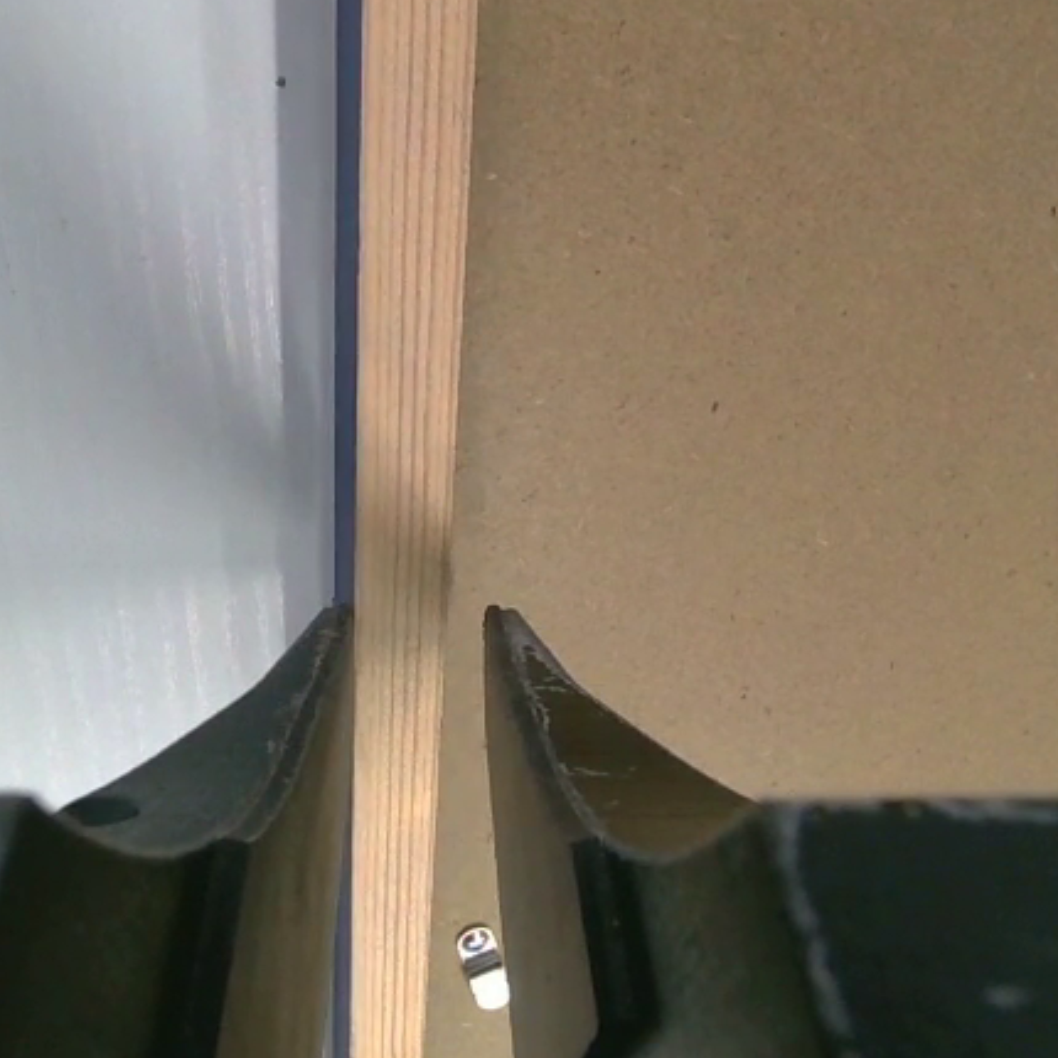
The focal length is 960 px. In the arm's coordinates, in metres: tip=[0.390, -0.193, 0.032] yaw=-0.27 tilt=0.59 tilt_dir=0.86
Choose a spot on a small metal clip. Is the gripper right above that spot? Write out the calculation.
Small metal clip: at (481, 963)
Where the gripper would land: (418, 617)
Error right in the picture ≈ 0.011 m
Error up in the picture ≈ -0.075 m
Picture right, in the arm's axes = (cos(yaw), sin(yaw)) = (cos(-0.27), sin(-0.27)) = (0.964, -0.267)
Picture up, in the arm's axes = (-sin(yaw), cos(yaw)) = (0.267, 0.964)
Move = error right * picture right + error up * picture up = 0.011 * (0.964, -0.267) + (-0.075) * (0.267, 0.964) = (-0.009, -0.075) m
Goal = tip + move = (0.390, -0.193) + (-0.009, -0.075) = (0.381, -0.268) m
Distance to move = sqrt((-0.009)^2 + (-0.075)^2) = 0.076 m
Lined up (within 0.02 m)? 0.076 >= 0.02, so no
